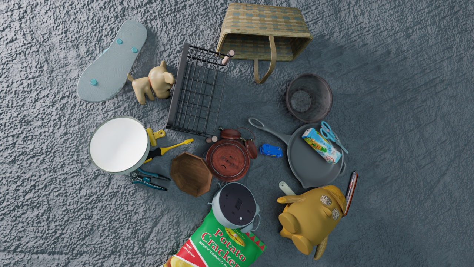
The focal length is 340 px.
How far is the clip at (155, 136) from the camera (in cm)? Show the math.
Edges: (147, 133), (165, 133)
True size parallel to the image plane ≈ 4.9 cm
Size in pixels = 165 - 147 = 18 px
Depth = focal length · true size / size in pixels = 340 · 4.9 / 18 = 92.6 cm
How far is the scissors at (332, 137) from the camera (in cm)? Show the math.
Edges: (323, 120), (346, 153)
True size parallel to the image plane ≈ 12.2 cm
Size in pixels = √((346 - 323)² + (153 - 120)²) = 40 px
Depth = focal length · true size / size in pixels = 340 · 12.2 / 40 = 103.7 cm
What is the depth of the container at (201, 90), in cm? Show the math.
Edges: (206, 49), (190, 133)
True size parallel to the image plane ≈ 22.6 cm
Size in pixels = √((206 - 190)² + (133 - 49)²) = 86 px
Depth = focal length · true size / size in pixels = 340 · 22.6 / 86 = 89.3 cm
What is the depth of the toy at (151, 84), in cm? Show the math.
Edges: (134, 91), (173, 75)
True size parallel to the image plane ≈ 11.3 cm
Size in pixels = √((173 - 134)² + (91 - 75)²) = 42 px
Depth = focal length · true size / size in pixels = 340 · 11.3 / 42 = 91.5 cm
